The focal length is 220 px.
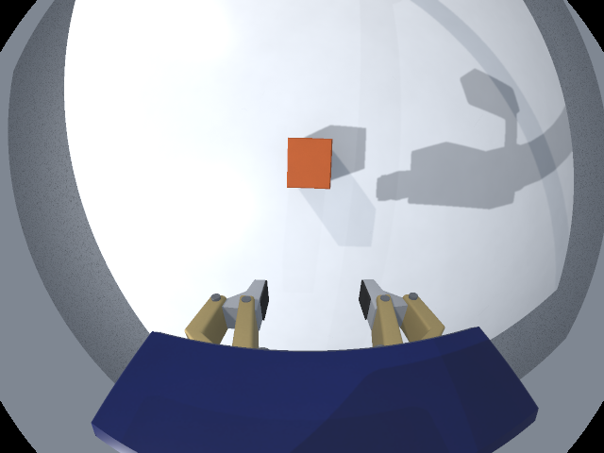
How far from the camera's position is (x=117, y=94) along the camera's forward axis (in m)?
0.195

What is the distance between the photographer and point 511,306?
27.6 cm

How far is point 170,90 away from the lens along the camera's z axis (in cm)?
19.8

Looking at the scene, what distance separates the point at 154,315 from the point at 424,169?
478 millimetres

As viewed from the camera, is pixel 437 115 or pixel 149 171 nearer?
pixel 437 115

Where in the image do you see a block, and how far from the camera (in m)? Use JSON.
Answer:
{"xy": [309, 162], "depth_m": 0.168}

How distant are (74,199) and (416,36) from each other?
229.1 centimetres

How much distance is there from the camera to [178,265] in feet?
0.884

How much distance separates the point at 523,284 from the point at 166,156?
646 millimetres

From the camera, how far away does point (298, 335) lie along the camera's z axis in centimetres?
29.6

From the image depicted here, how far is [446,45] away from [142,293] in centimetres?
59.0

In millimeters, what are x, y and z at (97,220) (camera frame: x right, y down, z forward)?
(-354, -11, 257)

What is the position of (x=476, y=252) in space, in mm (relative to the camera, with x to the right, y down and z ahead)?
(254, 38, 244)

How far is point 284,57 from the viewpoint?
0.186 metres

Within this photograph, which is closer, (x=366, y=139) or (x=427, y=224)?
(x=366, y=139)

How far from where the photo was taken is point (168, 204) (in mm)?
243

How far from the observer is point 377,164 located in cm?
21.9
